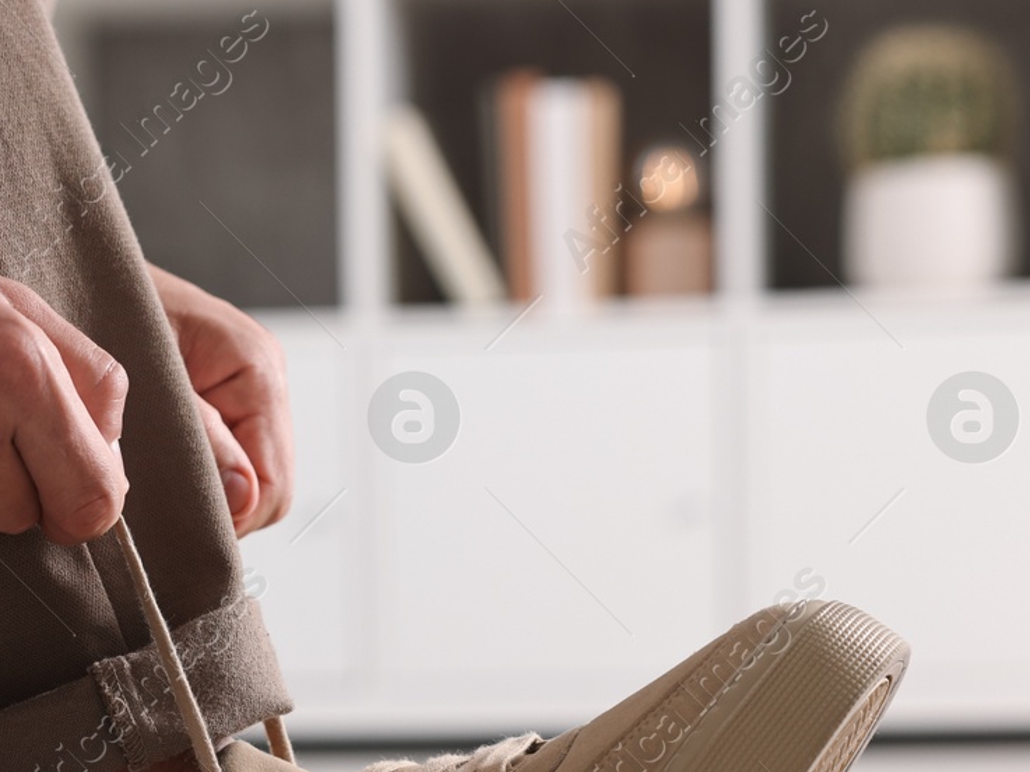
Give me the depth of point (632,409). 9.7ft
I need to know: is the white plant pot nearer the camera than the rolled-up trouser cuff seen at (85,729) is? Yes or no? No
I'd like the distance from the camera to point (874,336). 9.6ft
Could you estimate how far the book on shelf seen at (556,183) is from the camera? 10.0ft
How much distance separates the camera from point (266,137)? 11.3ft
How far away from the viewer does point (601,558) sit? 9.6ft
